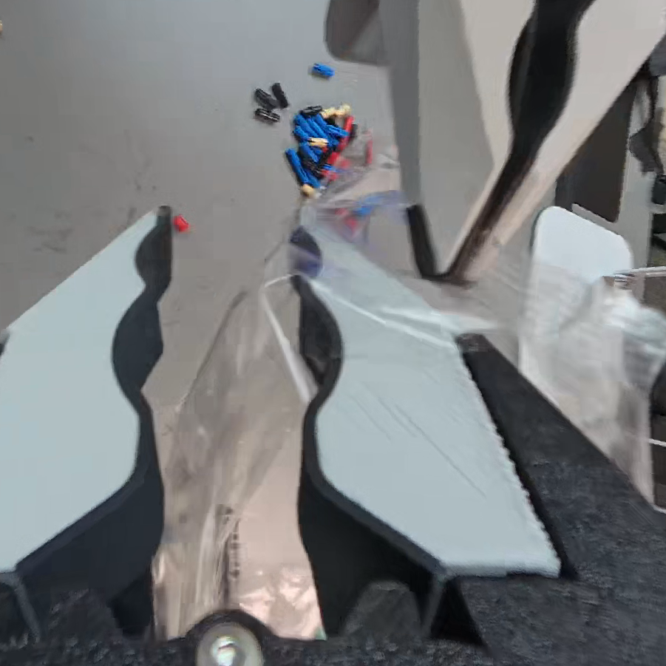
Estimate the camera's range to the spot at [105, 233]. I'd estimate 29.1 centimetres.
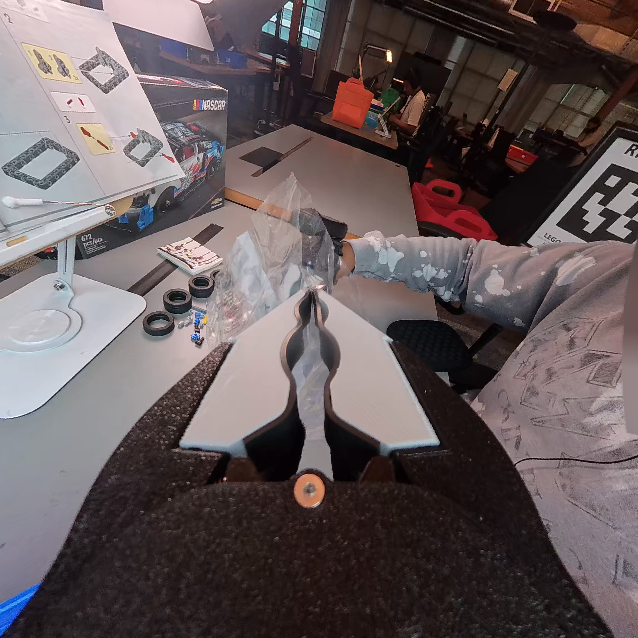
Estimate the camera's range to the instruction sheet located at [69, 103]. I'd estimate 29.7 centimetres.
